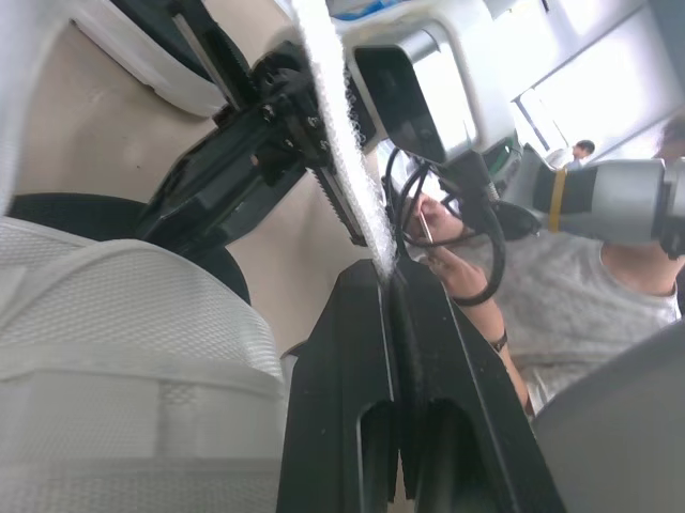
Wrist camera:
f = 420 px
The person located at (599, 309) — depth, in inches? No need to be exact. 32 inches or so.
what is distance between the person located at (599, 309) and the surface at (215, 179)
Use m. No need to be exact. Somewhere around 0.88 meters.
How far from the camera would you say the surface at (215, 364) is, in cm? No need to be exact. Maybe 11 centimeters.
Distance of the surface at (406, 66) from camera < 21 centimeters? Yes.
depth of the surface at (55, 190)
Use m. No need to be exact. Approximately 0.16 meters.
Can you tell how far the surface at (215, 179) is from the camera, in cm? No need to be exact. Close to 14 centimeters.
